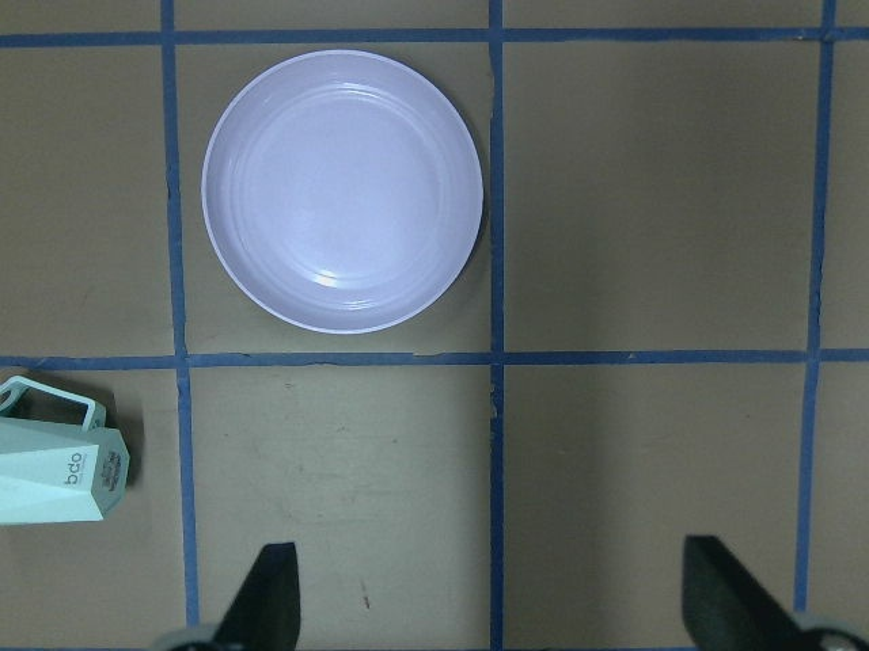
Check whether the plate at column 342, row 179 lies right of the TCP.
no

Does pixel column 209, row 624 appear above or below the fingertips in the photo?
below

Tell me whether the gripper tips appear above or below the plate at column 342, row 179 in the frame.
below

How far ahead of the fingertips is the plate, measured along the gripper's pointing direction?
323 millimeters

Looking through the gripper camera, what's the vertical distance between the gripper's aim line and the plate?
up 132 millimeters

